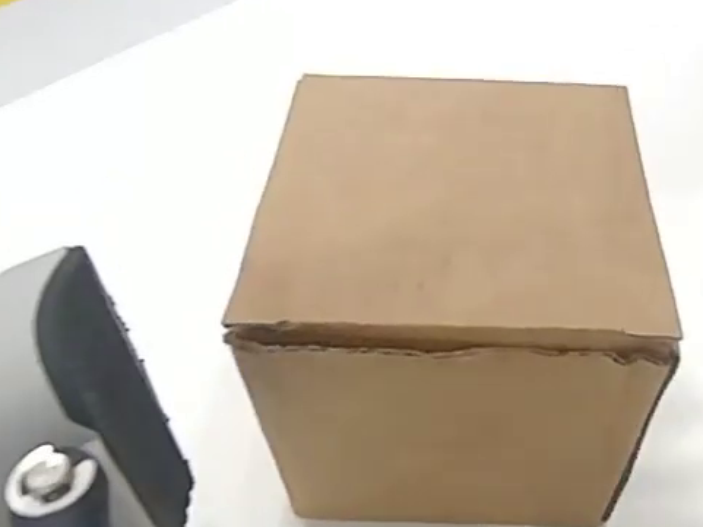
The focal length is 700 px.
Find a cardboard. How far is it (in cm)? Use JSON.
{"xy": [449, 318], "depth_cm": 12.4}
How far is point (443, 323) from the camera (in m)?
0.12
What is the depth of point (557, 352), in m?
0.13
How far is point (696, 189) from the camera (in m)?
0.27
